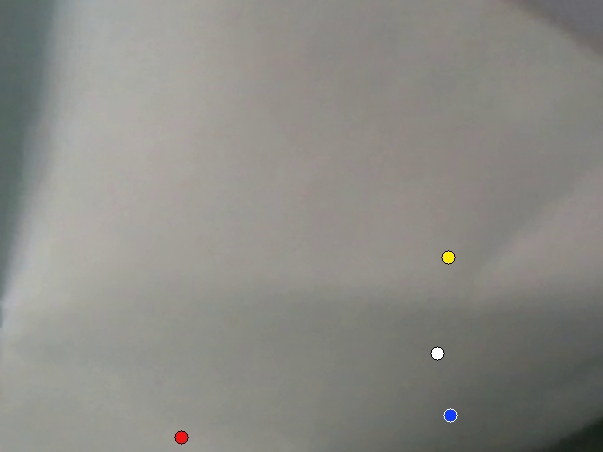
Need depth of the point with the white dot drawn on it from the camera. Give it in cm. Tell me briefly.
9 cm.
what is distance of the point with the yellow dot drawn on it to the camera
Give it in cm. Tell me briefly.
8 cm, roughly.
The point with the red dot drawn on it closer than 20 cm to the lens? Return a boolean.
True
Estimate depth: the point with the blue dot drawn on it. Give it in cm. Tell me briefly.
Approximately 10 cm.
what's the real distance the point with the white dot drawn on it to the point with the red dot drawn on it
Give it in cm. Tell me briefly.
It comes to 4 cm.
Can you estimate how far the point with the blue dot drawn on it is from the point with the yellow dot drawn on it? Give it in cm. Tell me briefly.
They're about 4 cm apart.
